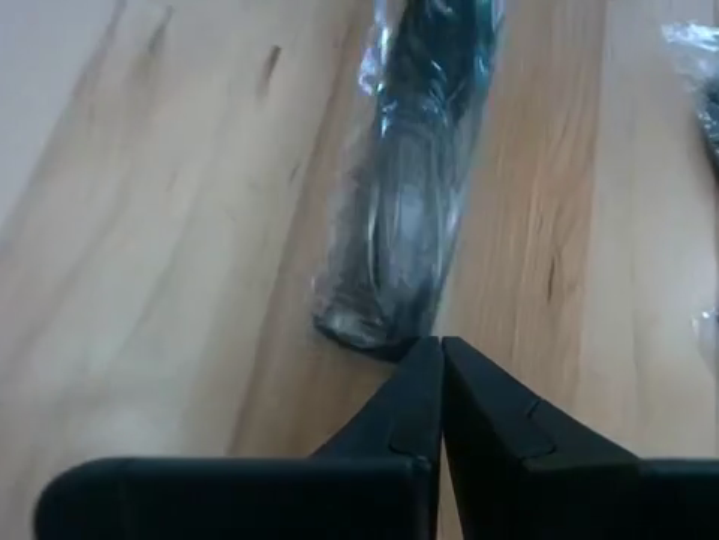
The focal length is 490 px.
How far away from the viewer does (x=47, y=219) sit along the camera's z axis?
0.325 feet

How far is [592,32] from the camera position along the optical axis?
0.463ft

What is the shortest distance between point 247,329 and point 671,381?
0.102m

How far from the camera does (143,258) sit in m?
0.100

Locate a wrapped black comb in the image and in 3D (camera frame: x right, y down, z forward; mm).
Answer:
[414,180], at (13, -21, 112)

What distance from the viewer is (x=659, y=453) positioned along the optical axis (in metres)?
0.108

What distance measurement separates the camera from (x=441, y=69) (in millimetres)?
122

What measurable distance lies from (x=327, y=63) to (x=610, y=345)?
98 millimetres

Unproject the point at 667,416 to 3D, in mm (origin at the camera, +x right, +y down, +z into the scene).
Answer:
(75, 35, 110)

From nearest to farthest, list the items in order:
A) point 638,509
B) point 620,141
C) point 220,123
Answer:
point 638,509 → point 220,123 → point 620,141

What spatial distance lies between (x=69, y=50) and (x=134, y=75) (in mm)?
14

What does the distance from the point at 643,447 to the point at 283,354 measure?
0.086 meters

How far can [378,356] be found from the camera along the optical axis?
0.101m

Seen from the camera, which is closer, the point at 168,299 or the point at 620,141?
the point at 168,299

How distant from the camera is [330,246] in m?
0.108

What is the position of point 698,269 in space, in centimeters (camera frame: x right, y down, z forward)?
(9.4, 0.0, 12.6)

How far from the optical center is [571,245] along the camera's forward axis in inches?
4.68
